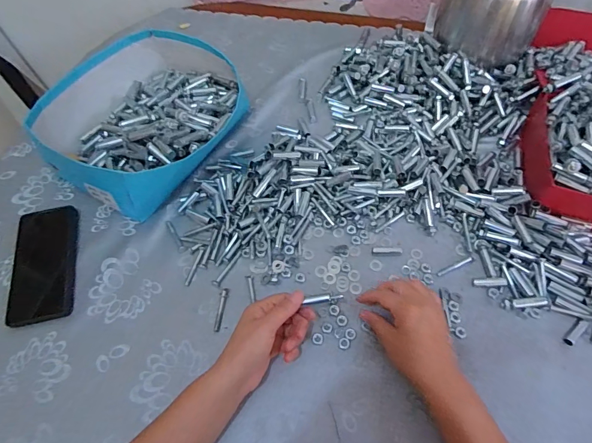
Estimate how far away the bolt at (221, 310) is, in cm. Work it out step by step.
Edges: (225, 287), (215, 332)
Physical span across the line of sight ≈ 5.8 cm
Span in the image = √((225 − 215)² + (332 − 287)²) = 46 px
Focal length ≈ 380 px
Depth = focal length × physical span / span in the image = 380 × 5.8 / 46 = 47.9 cm
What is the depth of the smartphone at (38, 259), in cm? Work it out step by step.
Edges: (46, 209), (39, 323)
Physical span across the line of sight ≈ 15.5 cm
Span in the image = √((46 − 39)² + (323 − 209)²) = 114 px
Depth = focal length × physical span / span in the image = 380 × 15.5 / 114 = 51.7 cm
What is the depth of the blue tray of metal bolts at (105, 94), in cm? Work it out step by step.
Edges: (70, 183), (210, 43)
Physical span across the line of sight ≈ 31.5 cm
Span in the image = √((210 − 70)² + (183 − 43)²) = 198 px
Depth = focal length × physical span / span in the image = 380 × 31.5 / 198 = 60.5 cm
